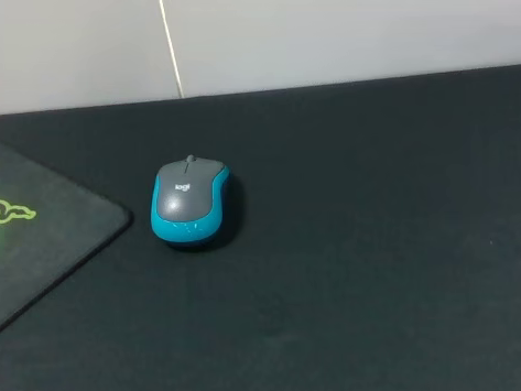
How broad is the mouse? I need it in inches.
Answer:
2 inches
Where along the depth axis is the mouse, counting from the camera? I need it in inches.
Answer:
20 inches
